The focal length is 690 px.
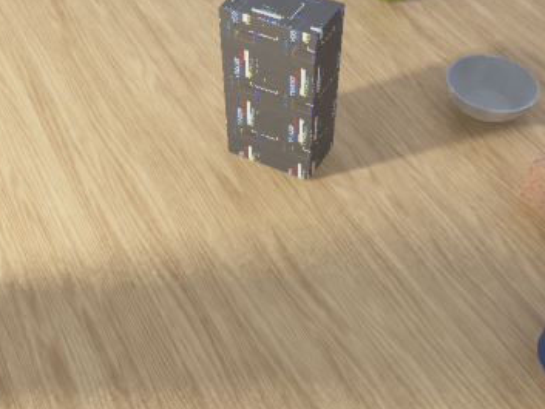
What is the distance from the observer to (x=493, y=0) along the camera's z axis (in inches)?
37.76

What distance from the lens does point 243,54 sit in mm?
640

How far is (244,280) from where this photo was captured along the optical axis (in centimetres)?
62.0

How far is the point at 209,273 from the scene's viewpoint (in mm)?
625

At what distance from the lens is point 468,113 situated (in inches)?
29.94

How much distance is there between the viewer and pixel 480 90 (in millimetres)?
811

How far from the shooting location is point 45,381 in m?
0.551

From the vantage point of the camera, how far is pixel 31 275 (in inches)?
24.59
